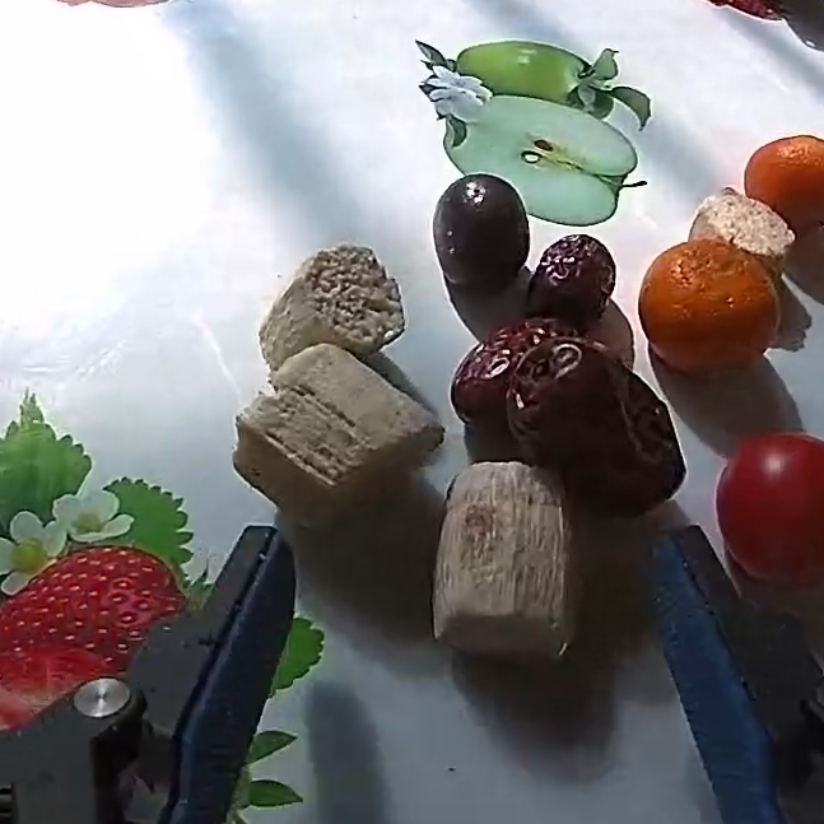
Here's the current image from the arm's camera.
### Based on this photo, what's the distance between the pale cylindrical chunk at pixel (508, 549) and the mandarin at pixel (706, 297)? (in inches)
3 in

### how wide the pale cylindrical chunk at pixel (508, 549) is? (in inches)
1 in

### Which is farther away in this picture, the pale cylindrical chunk at pixel (508, 549) or the mandarin at pixel (706, 297)?
the mandarin

